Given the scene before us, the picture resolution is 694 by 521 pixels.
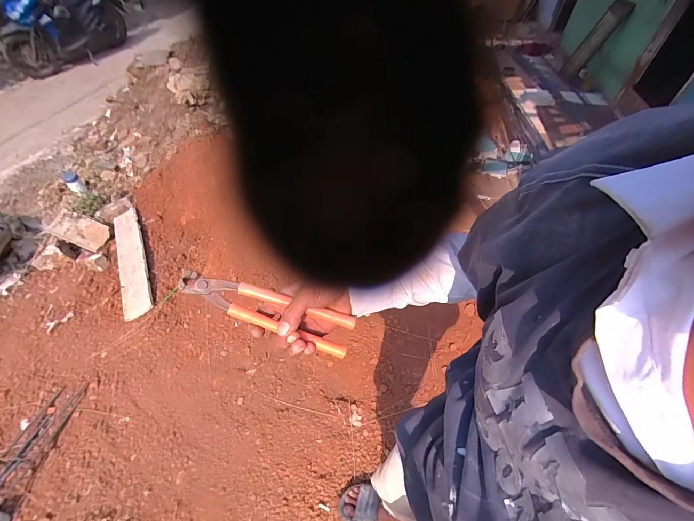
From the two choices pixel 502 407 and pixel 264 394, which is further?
pixel 264 394

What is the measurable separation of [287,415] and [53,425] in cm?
109.2

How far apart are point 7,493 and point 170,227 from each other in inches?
57.85

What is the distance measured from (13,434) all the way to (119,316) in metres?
0.64

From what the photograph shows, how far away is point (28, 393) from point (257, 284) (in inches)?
48.36

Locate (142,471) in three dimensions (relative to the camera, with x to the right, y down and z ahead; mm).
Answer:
(-823, 847, 1264)

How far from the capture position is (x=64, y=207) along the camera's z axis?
85.95 inches

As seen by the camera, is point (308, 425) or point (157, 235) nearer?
point (308, 425)

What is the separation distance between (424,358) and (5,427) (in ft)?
6.55

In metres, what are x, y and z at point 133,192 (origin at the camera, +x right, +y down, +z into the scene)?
(-1.571, -0.497, 2.311)

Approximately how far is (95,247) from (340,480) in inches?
81.39

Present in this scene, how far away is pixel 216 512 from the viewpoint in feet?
3.77

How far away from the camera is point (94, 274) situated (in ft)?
6.52

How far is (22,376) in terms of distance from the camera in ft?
5.36

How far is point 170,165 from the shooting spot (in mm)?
2346

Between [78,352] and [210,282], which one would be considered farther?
[78,352]

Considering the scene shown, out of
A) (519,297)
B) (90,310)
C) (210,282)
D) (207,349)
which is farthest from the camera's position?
(90,310)

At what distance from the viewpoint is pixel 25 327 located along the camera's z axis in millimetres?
1848

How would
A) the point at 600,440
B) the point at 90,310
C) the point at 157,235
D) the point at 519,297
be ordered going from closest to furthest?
the point at 600,440, the point at 519,297, the point at 90,310, the point at 157,235

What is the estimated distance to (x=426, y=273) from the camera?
0.47 m

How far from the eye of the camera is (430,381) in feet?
4.81

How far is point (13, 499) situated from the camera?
1.28 m

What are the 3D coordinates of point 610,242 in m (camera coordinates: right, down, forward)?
(0.160, -0.011, 0.191)
